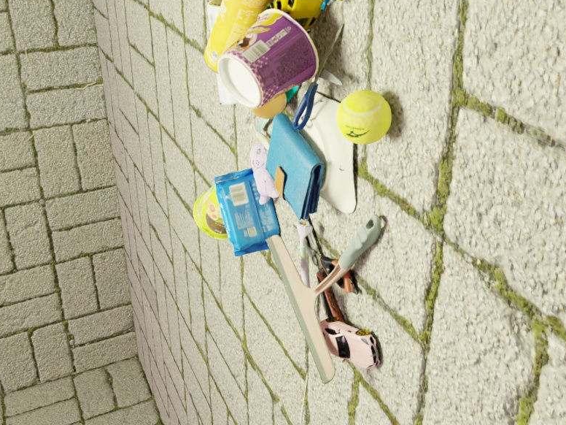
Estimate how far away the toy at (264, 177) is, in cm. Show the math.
Edge pixels: (257, 141), (269, 199)
Real size across the view ≈ 10.4 cm
Size in the image = sqrt((269 - 257)^2 + (199 - 141)^2) = 59 px
Focal length ≈ 670 px
Depth = focal length * real size / size in the image = 670 * 10.4 / 59 = 118.1 cm
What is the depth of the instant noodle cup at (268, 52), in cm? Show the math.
Edge pixels: (229, 98), (302, 26)
Real size across the view ≈ 13.5 cm
Size in the image = sqrt((302 - 229)^2 + (98 - 26)^2) = 103 px
Depth = focal length * real size / size in the image = 670 * 13.5 / 103 = 87.8 cm
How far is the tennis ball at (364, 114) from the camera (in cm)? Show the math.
Edge pixels: (336, 117), (391, 117)
Real size across the view ≈ 6.6 cm
Size in the image = 391 - 336 = 55 px
Depth = focal length * real size / size in the image = 670 * 6.6 / 55 = 80.4 cm
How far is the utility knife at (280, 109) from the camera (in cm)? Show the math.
Edge pixels: (298, 85), (256, 131)
Real size across the view ≈ 10.3 cm
Size in the image = sqrt((298 - 256)^2 + (131 - 85)^2) = 62 px
Depth = focal length * real size / size in the image = 670 * 10.3 / 62 = 111.3 cm
